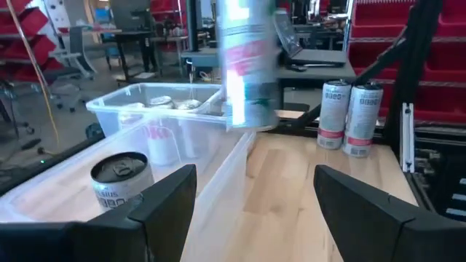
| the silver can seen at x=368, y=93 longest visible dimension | 0.16 metres |
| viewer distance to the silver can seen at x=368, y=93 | 0.46 metres |
